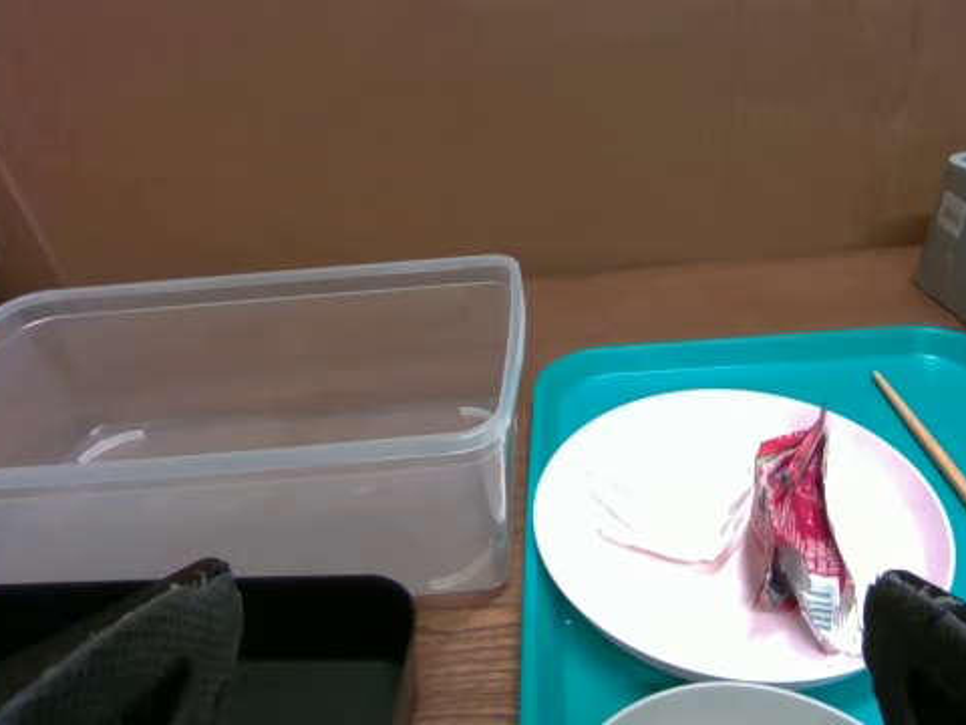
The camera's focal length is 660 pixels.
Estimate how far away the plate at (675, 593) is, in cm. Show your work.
True size ≈ 18.0 cm
Edge pixels: (534, 520), (954, 551)
Size in the image = √((954 - 534)² + (551 - 520)²) = 421 px
Depth = focal length × true size / size in the image = 660 × 18.0 / 421 = 28.2 cm
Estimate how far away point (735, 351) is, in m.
0.442
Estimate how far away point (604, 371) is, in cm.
44.3
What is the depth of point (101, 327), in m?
0.398
